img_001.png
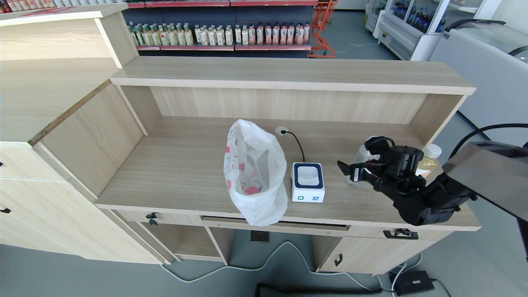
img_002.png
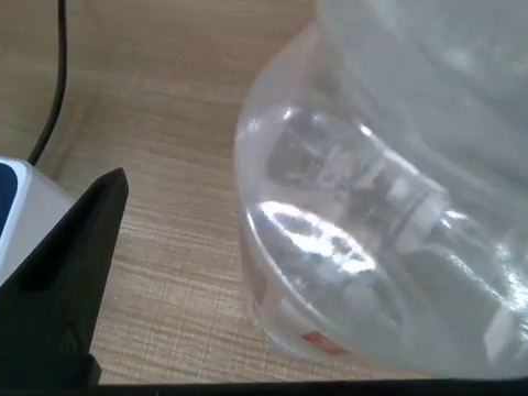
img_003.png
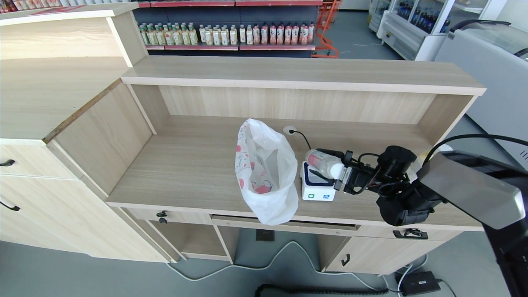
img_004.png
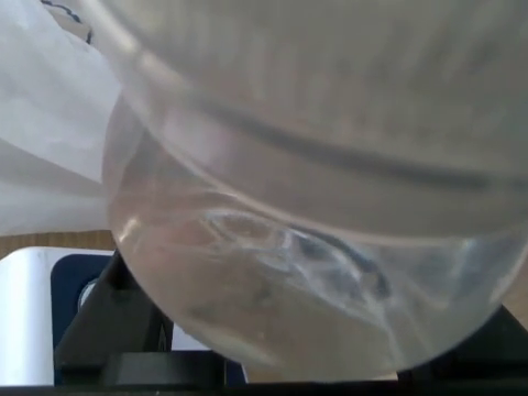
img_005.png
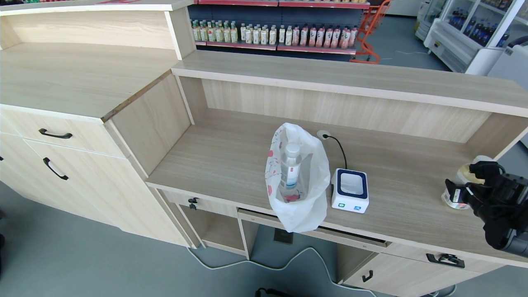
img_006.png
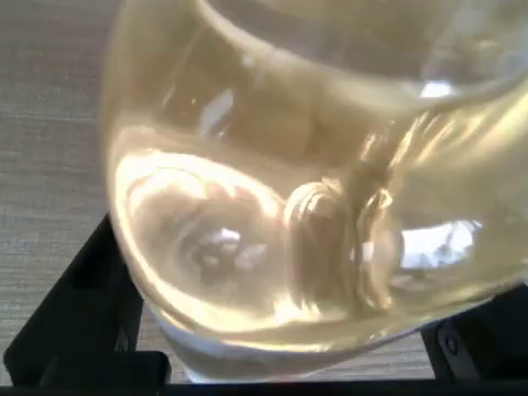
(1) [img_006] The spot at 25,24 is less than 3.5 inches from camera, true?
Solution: No
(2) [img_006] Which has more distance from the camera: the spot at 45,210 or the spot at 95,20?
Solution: Farther: the spot at 95,20
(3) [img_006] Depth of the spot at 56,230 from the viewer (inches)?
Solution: 6.4 inches.
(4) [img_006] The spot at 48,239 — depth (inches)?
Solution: Close to 6.3 inches.
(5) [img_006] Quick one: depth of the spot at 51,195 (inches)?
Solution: The depth is 6.6 inches.
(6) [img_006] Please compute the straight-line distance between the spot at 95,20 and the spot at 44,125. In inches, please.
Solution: Estimated: 3.4 inches.
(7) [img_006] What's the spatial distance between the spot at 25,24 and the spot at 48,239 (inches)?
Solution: They're about 5.6 inches apart.
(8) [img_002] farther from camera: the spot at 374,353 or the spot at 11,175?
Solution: The spot at 374,353 is deeper.
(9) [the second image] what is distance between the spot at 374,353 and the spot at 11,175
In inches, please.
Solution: They're about 7.4 inches apart.
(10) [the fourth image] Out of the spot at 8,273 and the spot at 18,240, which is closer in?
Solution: Pretty sure it's the spot at 8,273.
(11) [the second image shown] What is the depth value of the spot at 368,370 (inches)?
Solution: Its depth is about 7.1 inches.
